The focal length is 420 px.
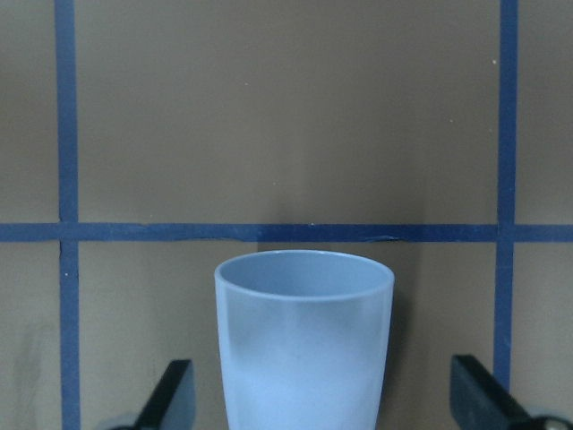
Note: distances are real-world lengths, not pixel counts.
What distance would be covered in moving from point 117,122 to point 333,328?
0.153 meters

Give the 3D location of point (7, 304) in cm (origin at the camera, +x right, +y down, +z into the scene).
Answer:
(-14.9, 4.7, 22.1)

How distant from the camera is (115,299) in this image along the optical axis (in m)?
0.223

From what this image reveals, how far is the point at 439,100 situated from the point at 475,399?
155mm

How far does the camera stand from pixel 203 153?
220 millimetres

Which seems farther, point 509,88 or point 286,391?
point 509,88

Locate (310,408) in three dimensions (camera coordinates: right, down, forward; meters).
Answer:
(0.009, 0.074, 0.160)

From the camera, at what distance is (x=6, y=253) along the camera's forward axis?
21.9 centimetres

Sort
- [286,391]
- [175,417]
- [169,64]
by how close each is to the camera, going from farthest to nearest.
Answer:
[169,64] → [286,391] → [175,417]

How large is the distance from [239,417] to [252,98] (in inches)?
6.04

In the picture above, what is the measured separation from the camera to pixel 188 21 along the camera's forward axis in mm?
216

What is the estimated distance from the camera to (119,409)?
226mm

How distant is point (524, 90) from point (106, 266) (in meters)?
0.244

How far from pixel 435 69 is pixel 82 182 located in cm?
19.7

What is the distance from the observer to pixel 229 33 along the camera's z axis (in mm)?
217

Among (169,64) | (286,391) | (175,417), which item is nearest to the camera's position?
(175,417)

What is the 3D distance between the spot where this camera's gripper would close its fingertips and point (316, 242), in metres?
0.078

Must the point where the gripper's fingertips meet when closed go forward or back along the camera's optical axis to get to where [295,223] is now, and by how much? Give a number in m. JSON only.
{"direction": "forward", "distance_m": 0.064}

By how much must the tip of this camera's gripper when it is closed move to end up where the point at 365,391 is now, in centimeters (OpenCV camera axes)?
(1.9, 1.3, 0.7)

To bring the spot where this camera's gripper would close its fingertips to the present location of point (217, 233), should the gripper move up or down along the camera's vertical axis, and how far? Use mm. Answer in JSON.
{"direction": "up", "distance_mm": 49}

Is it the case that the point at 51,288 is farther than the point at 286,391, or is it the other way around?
the point at 51,288

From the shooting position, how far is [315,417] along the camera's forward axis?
0.161 m

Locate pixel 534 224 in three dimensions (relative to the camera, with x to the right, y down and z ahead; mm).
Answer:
(136, 4, 229)

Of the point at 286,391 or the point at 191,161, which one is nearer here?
the point at 286,391

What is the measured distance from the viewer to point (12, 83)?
0.215 meters

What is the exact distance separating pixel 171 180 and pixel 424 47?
15.2 centimetres

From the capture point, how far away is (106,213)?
0.220 meters
